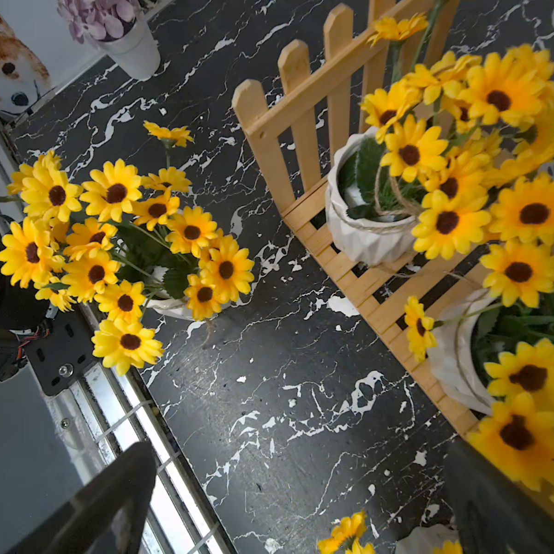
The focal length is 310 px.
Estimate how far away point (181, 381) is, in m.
0.328
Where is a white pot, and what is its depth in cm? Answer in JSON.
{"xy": [133, 51], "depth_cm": 37.7}
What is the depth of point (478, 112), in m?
0.144
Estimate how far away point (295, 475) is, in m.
0.295
